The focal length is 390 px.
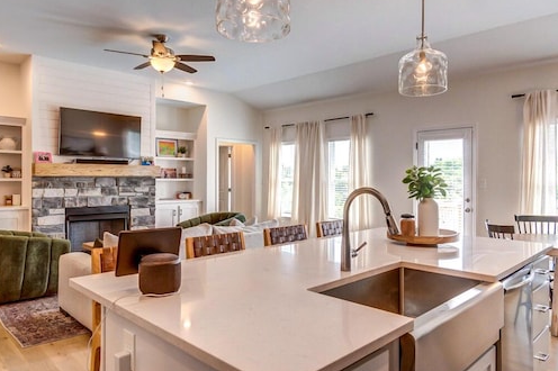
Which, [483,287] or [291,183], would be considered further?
[291,183]

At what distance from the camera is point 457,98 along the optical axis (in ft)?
18.0

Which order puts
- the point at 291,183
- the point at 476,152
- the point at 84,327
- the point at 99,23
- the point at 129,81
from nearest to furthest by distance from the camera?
the point at 84,327 → the point at 99,23 → the point at 476,152 → the point at 129,81 → the point at 291,183

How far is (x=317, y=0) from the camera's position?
360cm

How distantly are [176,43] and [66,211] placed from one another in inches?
117

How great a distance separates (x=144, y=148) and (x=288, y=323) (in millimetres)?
5980

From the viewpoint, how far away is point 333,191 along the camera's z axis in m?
7.19

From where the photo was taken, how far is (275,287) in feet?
4.82

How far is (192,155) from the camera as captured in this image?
7766 millimetres

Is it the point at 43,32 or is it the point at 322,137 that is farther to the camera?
the point at 322,137

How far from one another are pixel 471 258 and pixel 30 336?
3.42m

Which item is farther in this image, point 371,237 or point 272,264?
point 371,237

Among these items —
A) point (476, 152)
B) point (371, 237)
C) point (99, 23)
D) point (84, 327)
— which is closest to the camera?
point (371, 237)

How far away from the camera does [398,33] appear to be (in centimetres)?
440

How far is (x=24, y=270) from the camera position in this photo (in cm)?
406

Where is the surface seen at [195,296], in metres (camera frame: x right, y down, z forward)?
(-0.29, 0.38, 1.35)

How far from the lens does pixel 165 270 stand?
52.9 inches

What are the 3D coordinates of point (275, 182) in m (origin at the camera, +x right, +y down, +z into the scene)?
(-0.08, -0.06, 8.07)

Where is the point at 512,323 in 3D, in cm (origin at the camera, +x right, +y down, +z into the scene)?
(108, 64, 180)

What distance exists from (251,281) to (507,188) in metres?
4.69

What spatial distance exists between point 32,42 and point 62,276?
3.07m

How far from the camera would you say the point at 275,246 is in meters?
2.38

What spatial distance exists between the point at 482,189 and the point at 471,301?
14.5 feet
